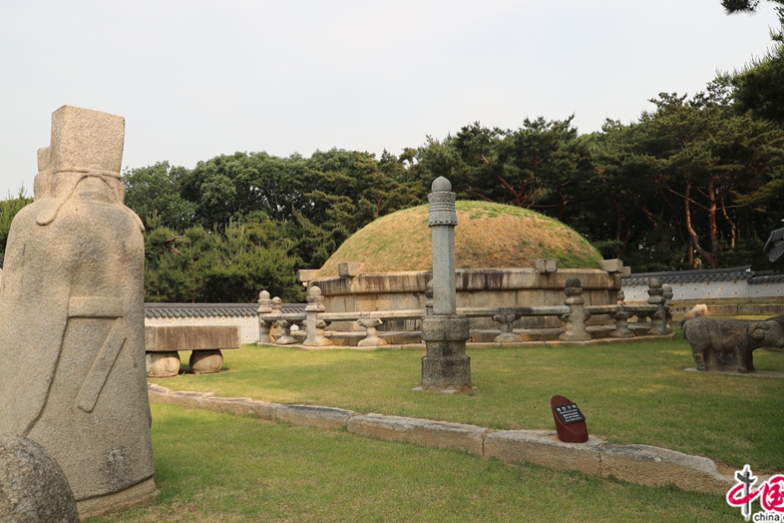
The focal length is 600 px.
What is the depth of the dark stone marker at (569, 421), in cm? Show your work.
Edges: (561, 395), (573, 442)
Real size parallel to the image plane ≈ 35.6 cm
Size in pixels = √((573 - 561)² + (442 - 395)²) = 49 px
Distance from the camera = focal length · real size / size in pixels = 600 · 35.6 / 49 = 435.9 cm
